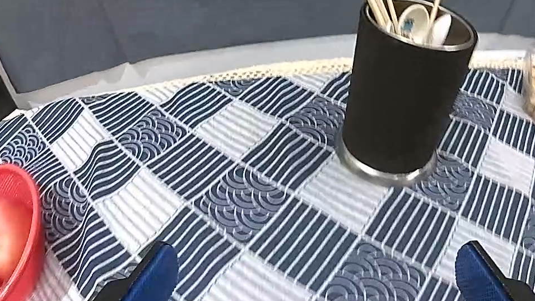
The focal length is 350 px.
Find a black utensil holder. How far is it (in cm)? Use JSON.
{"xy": [400, 103], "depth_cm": 28.7}
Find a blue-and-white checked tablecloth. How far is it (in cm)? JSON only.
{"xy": [260, 209], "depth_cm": 32.7}
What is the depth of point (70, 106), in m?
0.398
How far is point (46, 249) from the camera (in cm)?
26.2
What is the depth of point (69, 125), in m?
0.380
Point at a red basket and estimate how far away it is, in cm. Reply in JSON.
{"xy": [32, 260], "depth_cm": 21.7}
